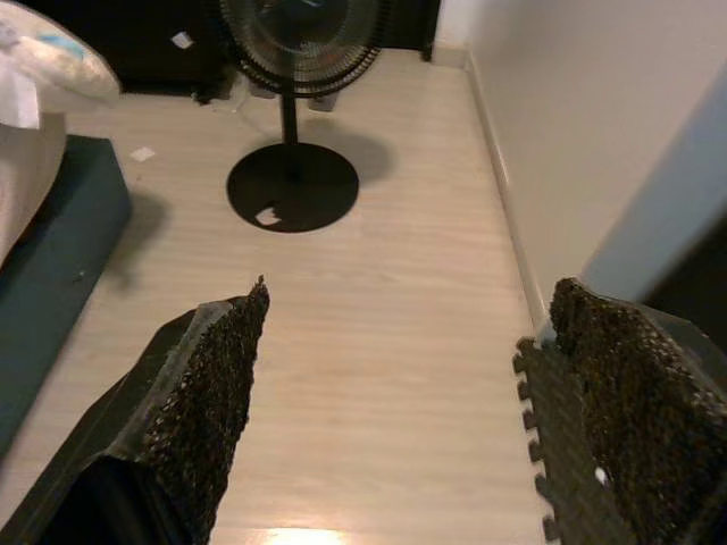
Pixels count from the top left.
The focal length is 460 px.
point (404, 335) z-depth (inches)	35.5
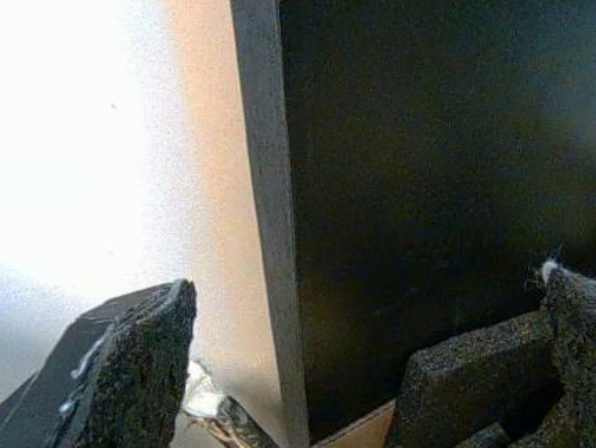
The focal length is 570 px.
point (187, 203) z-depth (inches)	13.2
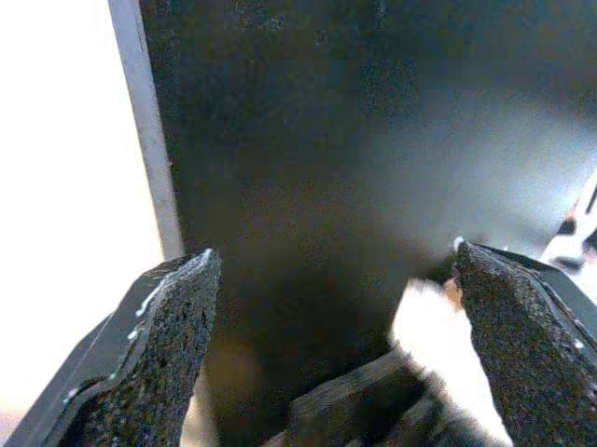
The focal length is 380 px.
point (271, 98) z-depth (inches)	7.1
